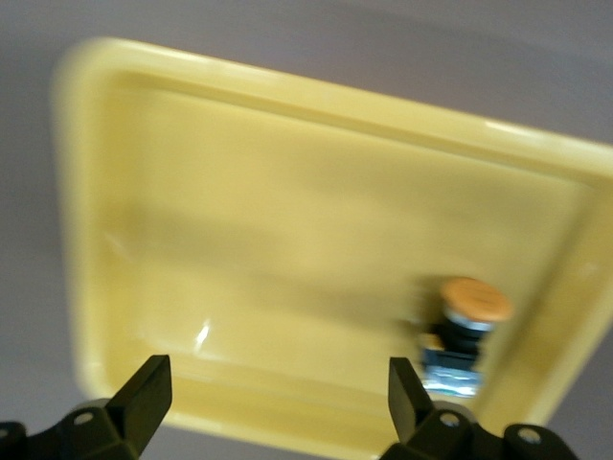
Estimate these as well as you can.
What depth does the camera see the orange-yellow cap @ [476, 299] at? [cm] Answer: 22.9 cm
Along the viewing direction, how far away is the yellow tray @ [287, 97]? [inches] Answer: 7.3 in
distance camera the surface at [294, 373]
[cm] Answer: 28.8 cm
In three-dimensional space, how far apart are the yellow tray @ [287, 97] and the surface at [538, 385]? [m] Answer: 0.246 m
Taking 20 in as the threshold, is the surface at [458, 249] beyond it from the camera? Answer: no
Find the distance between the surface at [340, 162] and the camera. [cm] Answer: 22.0 cm
